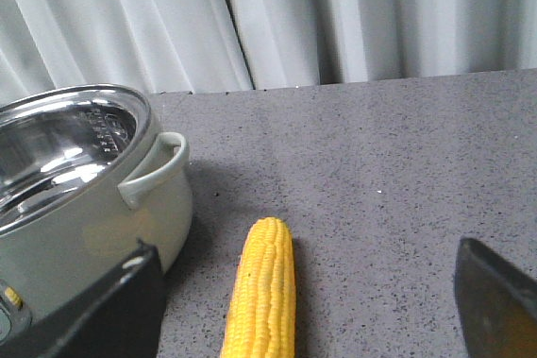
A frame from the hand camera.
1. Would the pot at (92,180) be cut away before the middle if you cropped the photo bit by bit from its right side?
no
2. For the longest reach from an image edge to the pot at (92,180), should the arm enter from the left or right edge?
right
